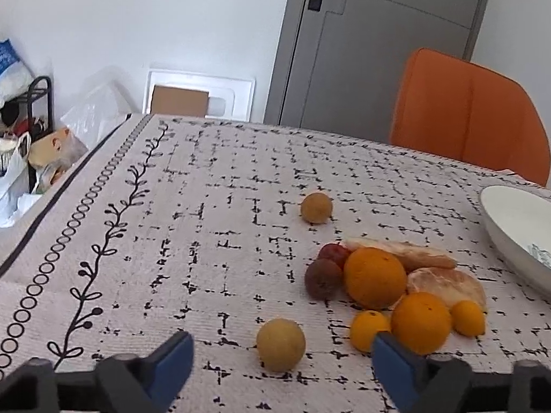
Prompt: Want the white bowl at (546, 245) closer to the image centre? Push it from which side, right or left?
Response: right

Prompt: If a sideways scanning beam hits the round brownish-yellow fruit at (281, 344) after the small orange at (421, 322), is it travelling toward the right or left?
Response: left

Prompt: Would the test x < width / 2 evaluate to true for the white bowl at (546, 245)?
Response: no

